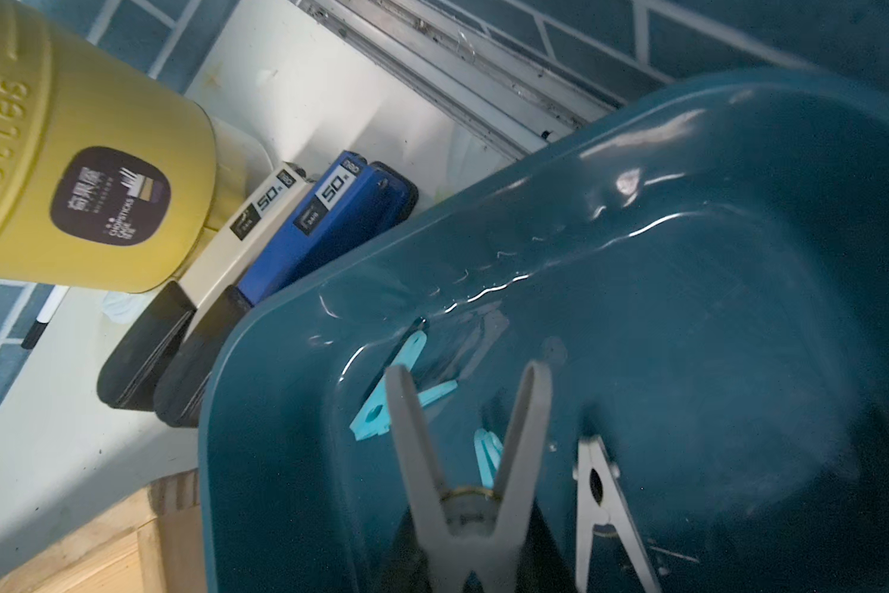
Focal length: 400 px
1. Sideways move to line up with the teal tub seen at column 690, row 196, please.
Right: 0.087 m.
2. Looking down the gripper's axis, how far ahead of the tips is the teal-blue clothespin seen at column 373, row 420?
0.082 m.
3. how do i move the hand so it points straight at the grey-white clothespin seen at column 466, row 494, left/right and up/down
Right: 0.000 m / up: 0.009 m.
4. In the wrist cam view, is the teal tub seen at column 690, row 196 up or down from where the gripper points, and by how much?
Up: 0.042 m.
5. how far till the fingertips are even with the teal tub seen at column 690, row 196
0.090 m.
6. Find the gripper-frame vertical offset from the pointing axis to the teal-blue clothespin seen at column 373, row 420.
Down: 0.061 m.
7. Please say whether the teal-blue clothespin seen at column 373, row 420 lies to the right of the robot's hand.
No.
